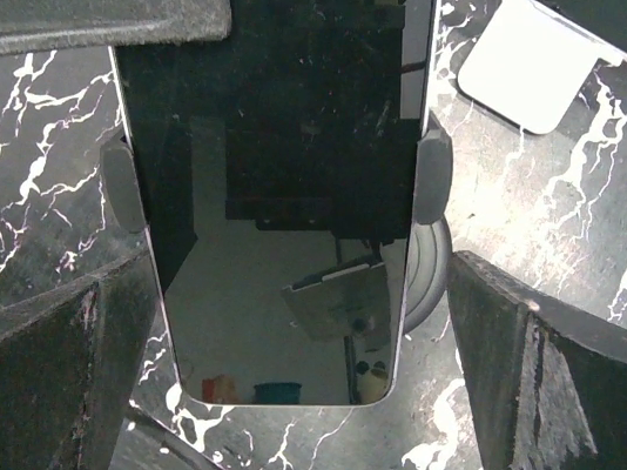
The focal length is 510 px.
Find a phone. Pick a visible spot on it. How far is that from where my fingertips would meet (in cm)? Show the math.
Where the fingertips would meet: pixel (300, 260), depth ≈ 14.9 cm
Phone: pixel (276, 113), depth ≈ 11.5 cm
Forward = object depth − fingertip depth = 11.5 − 14.9 = -3.4 cm
Right of the fingertips ≈ -0.4 cm
Down from the fingertips ≈ -3.7 cm
Total distance = √(forward² + right² + down²) = √((-3.4)² + (-0.4)² + (-3.7)²) = 5.0 cm
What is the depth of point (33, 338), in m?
0.084
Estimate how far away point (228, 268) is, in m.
0.138
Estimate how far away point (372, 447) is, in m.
0.311
